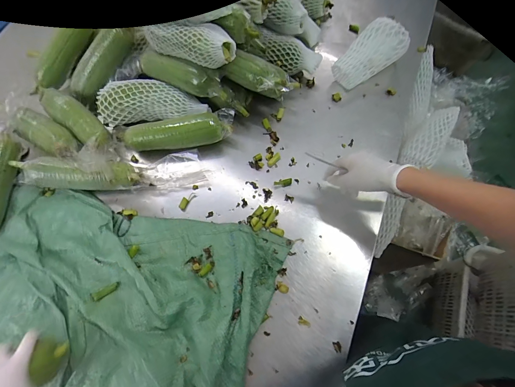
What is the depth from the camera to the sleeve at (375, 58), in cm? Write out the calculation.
Opposite edges: (339, 84), (400, 23)
Physical span across the line of sight ≈ 19.0 cm
Apparent span = √((400 - 339)² + (84 - 23)²) = 86 px
Focal length ≈ 280 px
Depth = focal length × physical span / apparent span = 280 × 19.0 / 86 = 61.9 cm
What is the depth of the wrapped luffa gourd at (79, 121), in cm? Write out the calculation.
Opposite edges: (42, 90), (107, 144)
Physical span across the line of sight ≈ 18.8 cm
Apparent span = √((107 - 42)² + (144 - 90)²) = 85 px
Depth = focal length × physical span / apparent span = 280 × 18.8 / 85 = 61.9 cm
